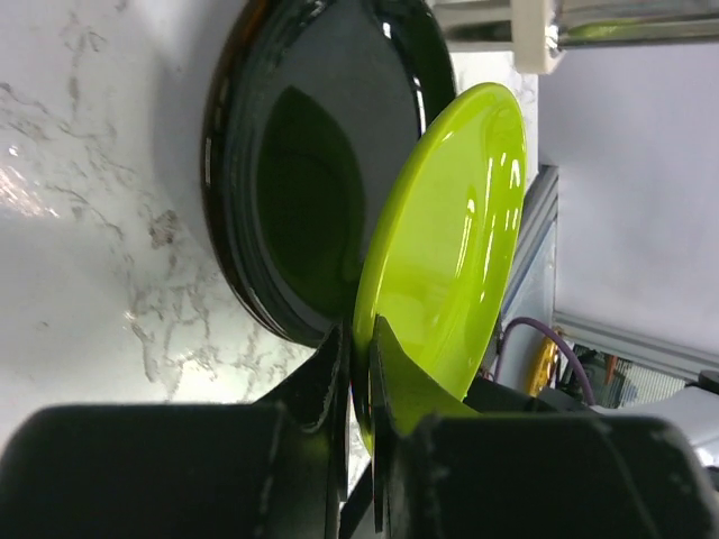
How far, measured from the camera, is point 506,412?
1.179ft

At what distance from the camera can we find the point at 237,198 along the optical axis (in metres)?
0.13

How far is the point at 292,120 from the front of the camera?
0.16m

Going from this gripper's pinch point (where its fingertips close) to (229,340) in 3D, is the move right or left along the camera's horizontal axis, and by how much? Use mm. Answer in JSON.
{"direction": "left", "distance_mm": 52}

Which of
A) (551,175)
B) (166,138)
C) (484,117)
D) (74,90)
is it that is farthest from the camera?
(551,175)

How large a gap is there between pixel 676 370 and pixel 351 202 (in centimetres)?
65.8

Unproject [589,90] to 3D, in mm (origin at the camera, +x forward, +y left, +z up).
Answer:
(436, -223, 181)

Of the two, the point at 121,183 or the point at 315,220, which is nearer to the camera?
the point at 121,183

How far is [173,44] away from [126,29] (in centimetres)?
1.4

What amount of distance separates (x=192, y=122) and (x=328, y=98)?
57mm

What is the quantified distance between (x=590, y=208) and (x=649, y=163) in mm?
98

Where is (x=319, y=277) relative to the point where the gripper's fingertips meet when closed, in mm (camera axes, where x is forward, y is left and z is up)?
(41, 18, 16)

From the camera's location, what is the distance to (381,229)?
11.5 cm

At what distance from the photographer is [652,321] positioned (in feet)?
2.07

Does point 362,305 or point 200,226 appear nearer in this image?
point 362,305

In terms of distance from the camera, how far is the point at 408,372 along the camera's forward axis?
0.313ft

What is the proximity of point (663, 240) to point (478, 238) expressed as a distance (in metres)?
0.44

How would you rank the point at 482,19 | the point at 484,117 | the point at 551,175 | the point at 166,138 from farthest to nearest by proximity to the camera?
the point at 551,175, the point at 482,19, the point at 484,117, the point at 166,138

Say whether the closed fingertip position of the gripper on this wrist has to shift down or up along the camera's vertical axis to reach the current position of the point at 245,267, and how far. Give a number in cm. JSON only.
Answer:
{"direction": "up", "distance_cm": 2.0}

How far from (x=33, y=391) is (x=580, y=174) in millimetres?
553

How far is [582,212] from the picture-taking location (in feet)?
1.85

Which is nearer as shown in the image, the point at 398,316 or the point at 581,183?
the point at 398,316

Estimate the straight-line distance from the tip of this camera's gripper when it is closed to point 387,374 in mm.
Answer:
56

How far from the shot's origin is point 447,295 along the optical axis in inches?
8.32

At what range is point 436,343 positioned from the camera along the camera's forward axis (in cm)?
21.1

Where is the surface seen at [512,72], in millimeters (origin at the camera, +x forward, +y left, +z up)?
(345, -116, 157)

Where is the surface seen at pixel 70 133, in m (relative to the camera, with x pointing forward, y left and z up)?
(0.113, 0.077, 0.036)
